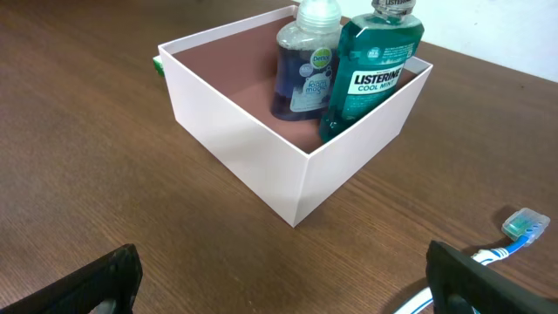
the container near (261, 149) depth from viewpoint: 218 millimeters
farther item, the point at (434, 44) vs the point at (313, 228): The point at (434, 44)
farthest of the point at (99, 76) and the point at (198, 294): The point at (99, 76)
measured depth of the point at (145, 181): 274 millimeters
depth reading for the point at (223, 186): 277 millimeters
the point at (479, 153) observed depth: 334 millimeters
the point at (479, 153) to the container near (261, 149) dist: 278 millimeters
